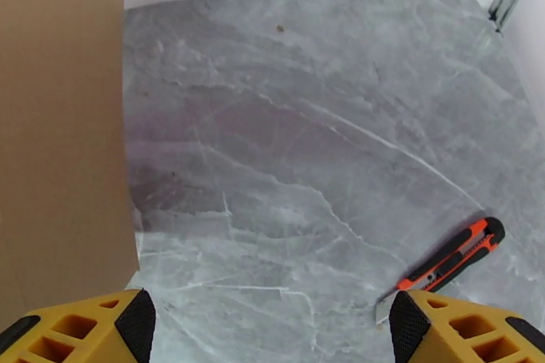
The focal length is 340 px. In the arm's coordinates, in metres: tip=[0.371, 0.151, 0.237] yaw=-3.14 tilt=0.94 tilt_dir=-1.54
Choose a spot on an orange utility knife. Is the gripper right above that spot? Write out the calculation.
Orange utility knife: pixel (446, 262)
Going straight down, the gripper lands at: (282, 301)
Error right in the picture ≈ 0.165 m
Error up in the picture ≈ 0.024 m
Picture right, in the arm's axes = (cos(yaw), sin(yaw)) = (cos(-3.14), sin(-3.14)) = (-1.000, -0.002)
Picture up, in the arm's axes = (-sin(yaw), cos(yaw)) = (0.002, -1.000)
Move = error right * picture right + error up * picture up = 0.165 * (-1.000, -0.002) + 0.024 * (0.002, -1.000) = (-0.165, -0.024) m
New position = tip + move = (0.371, 0.151) + (-0.165, -0.024) = (0.206, 0.127) m
Distance to move = sqrt((-0.165)^2 + (-0.024)^2) = 0.167 m
Lined up (within 0.02 m)? 0.167 >= 0.02, so no
